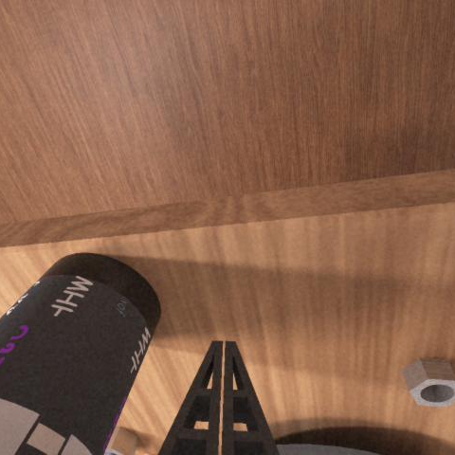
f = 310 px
Question: Is it a move to the right to line the TCP up with the nut @ [429, 375]? (Y/N)
Answer: Y

Question: Is it a move to the right to line the TCP up with the nut @ [121, 443]? (Y/N)
Answer: N

Question: Is it a move to the right to line the TCP up with the spot at pixel [351, 274]? (Y/N)
Answer: Y

Question: Is it a move to the right to line the TCP up with the spot at pixel [275, 300]? (Y/N)
Answer: Y

Question: Current distance from fingertips to the spot at pixel [215, 221]?
Answer: Roughly 0.047 metres

Question: wrist camera vertical offset from the gripper axis to the nut @ [121, 443]
Answer: 0.120 metres down

Question: Distance the end effector must still advance to draw even with the nut @ [429, 375]?
Answer: Roughly 0.012 metres

